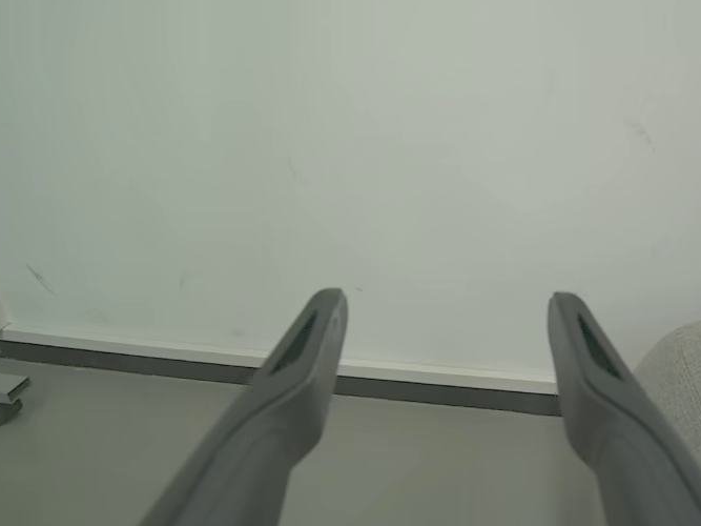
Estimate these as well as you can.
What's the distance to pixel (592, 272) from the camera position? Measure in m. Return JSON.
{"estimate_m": 0.617}
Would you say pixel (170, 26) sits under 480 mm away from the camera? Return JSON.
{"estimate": false}
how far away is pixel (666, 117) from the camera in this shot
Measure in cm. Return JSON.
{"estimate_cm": 51.0}
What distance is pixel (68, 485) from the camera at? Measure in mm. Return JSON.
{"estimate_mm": 755}
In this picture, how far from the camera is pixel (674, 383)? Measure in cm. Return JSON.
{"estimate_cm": 33.9}
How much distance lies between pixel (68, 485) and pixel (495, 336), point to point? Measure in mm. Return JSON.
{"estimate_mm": 615}
